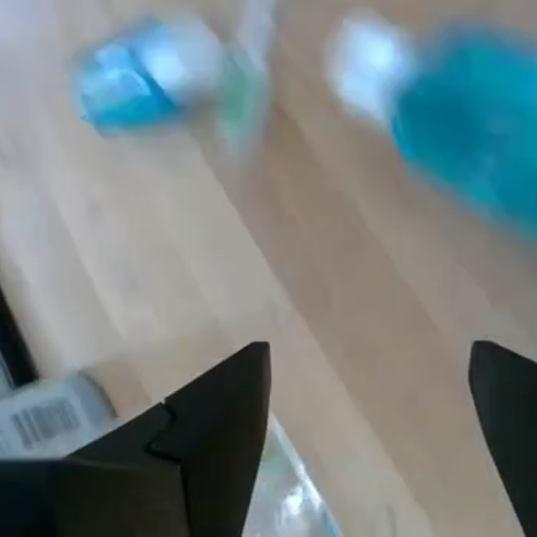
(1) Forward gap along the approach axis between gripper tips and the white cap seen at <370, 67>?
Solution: Approx. 59 millimetres
